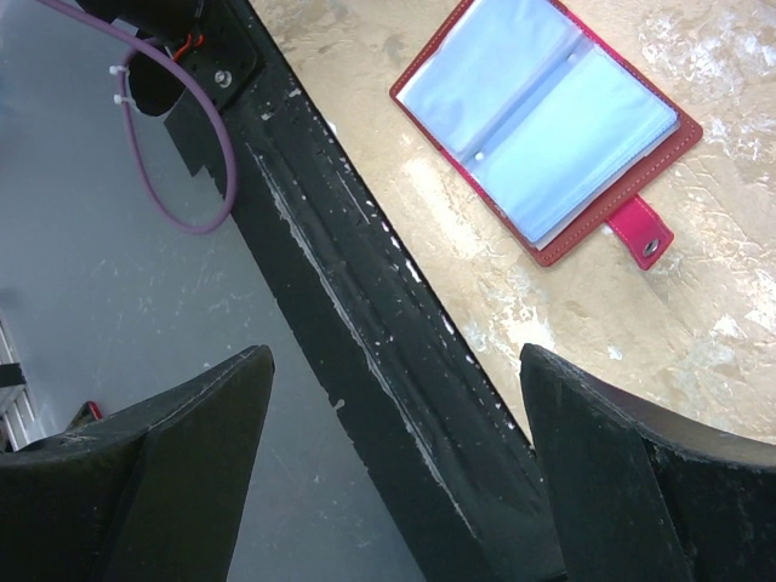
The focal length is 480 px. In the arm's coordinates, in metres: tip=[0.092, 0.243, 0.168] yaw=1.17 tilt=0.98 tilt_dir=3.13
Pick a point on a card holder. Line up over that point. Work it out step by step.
Card holder: at (572, 130)
Where the gripper would land: (523, 328)
Offset right in the picture: about 0.031 m
Offset up in the picture: about 0.110 m
Picture right, in the arm's axes = (cos(yaw), sin(yaw)) = (cos(1.17), sin(1.17)) = (0.390, 0.921)
Picture up, in the arm's axes = (-sin(yaw), cos(yaw)) = (-0.921, 0.390)
Move = offset right * picture right + offset up * picture up = 0.031 * (0.390, 0.921) + 0.110 * (-0.921, 0.390) = (-0.089, 0.071) m
Target = tip + move = (0.092, 0.243) + (-0.089, 0.071) = (0.003, 0.314) m
Length of the move = sqrt((-0.089)^2 + 0.071^2) = 0.114 m
Lined up before moving (within 0.02 m)? 0.114 >= 0.02, so no
